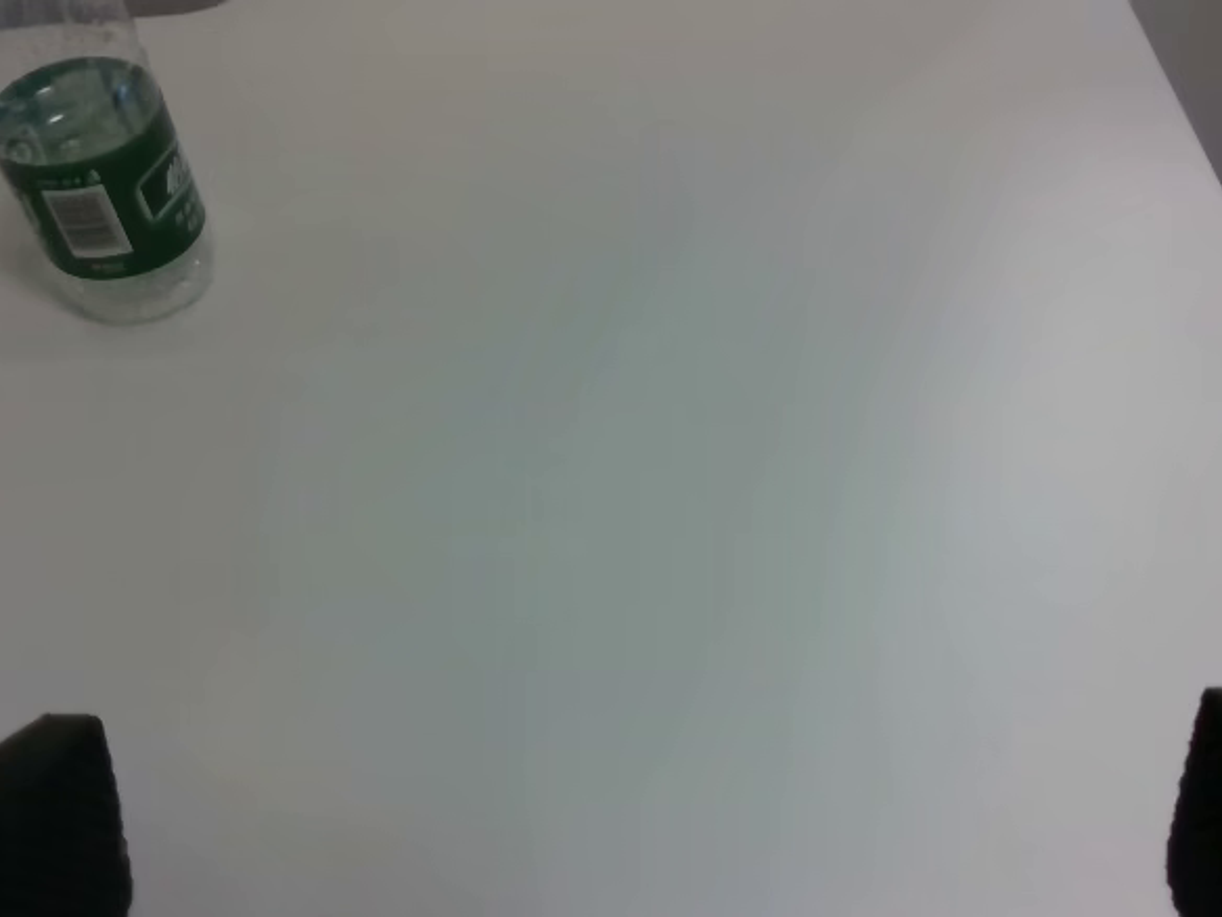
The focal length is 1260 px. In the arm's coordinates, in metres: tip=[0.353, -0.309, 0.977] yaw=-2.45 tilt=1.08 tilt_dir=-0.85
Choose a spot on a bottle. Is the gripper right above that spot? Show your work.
Bottle: at (55, 78)
Going straight down, the gripper lands: below the picture
Offset right in the picture ≈ -0.177 m
Offset up in the picture ≈ 0.293 m
Picture right, in the arm's axes = (cos(yaw), sin(yaw)) = (cos(-2.45), sin(-2.45)) = (-0.770, -0.638)
Picture up, in the arm's axes = (-sin(yaw), cos(yaw)) = (0.638, -0.770)
Move = offset right * picture right + offset up * picture up = -0.177 * (-0.770, -0.638) + 0.293 * (0.638, -0.770) = (0.323, -0.113) m
Target = tip + move = (0.353, -0.309) + (0.323, -0.113) = (0.676, -0.422) m
Length of the move = sqrt(0.323^2 + (-0.113)^2) = 0.342 m
Lined up (within 0.02 m)? 0.342 >= 0.02, so no
